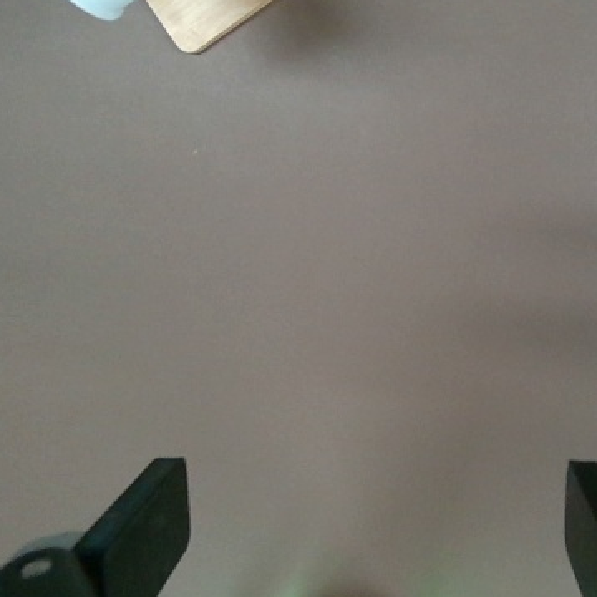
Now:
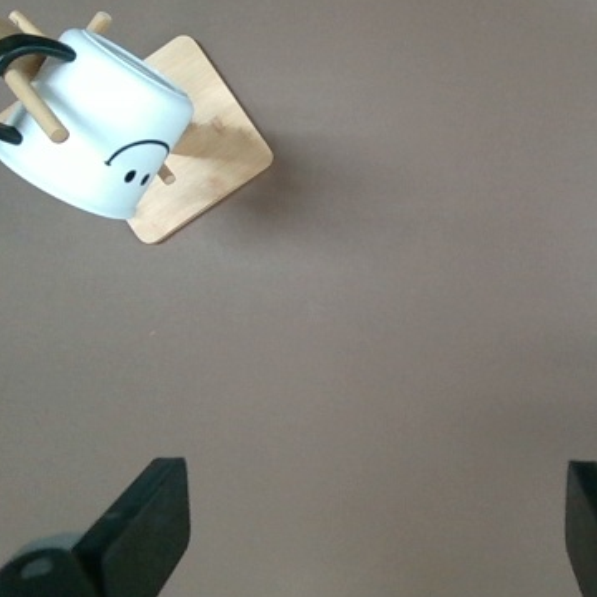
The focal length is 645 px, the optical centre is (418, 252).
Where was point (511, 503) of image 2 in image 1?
[560, 339]
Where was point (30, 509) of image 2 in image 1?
[82, 323]
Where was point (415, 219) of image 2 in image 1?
[478, 36]
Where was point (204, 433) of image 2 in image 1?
[251, 256]
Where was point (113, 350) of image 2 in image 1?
[155, 168]
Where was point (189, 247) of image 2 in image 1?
[232, 60]
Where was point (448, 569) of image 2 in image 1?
[492, 398]
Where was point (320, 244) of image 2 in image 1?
[373, 60]
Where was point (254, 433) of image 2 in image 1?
[301, 259]
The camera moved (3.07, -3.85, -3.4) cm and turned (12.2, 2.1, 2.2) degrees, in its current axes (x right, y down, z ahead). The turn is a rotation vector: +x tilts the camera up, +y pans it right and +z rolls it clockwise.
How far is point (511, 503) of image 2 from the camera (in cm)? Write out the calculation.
In image 1: (560, 339)
Lens distortion: small
Corrected for the turn = (560, 339) rotated by (-12.2, -2.1, -2.2) degrees = (548, 478)
Parallax in x = 548 - 511 = 37 px
Pixels from centre = 548 - 418 = 130 px
Depth = (focal length · move right - pixels from centre · move ahead) / parallax = (645 · 3.07 - 130 · (-3.4)) / 37 = (1980.15 - (-442)) / 37 = 2422.15 / 37 = 65.5 cm
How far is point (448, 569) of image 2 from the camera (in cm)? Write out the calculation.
In image 1: (492, 398)
Lens distortion: small
Corrected for the turn = (492, 398) rotated by (-12.2, -2.1, -2.2) degrees = (481, 548)
Parallax in x = 481 - 448 = 33 px
Pixels from centre = 481 - 418 = 63 px
Depth = (focal length · move right - pixels from centre · move ahead) / parallax = (645 · 3.07 - 63 · (-3.4)) / 33 = (1980.15 - (-214.2)) / 33 = 2194.35 / 33 = 66.5 cm
